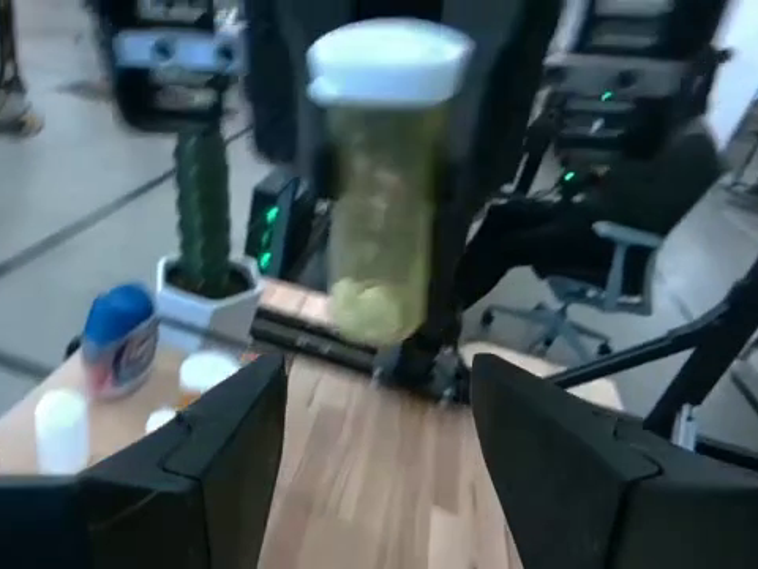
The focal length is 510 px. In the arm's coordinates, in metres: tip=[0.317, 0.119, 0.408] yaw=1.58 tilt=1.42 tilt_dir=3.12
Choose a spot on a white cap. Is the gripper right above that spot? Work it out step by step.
White cap: pixel (63, 410)
Spot straight below the gripper: below the picture
Gap right in the picture: about -0.166 m
Gap up in the picture: about 0.185 m
Picture right, in the arm's axes = (cos(yaw), sin(yaw)) = (cos(1.58), sin(1.58)) = (-0.009, 1.000)
Picture up, in the arm's axes = (-sin(yaw), cos(yaw)) = (-1.000, -0.009)
Move = gap right * picture right + gap up * picture up = -0.166 * (-0.009, 1.000) + 0.185 * (-1.000, -0.009) = (-0.184, -0.168) m
Target = tip + move = (0.317, 0.119) + (-0.184, -0.168) = (0.133, -0.049) m
Length of the move = sqrt((-0.184)^2 + (-0.168)^2) = 0.249 m
Lined up (within 0.02 m)? 0.249 >= 0.02, so no
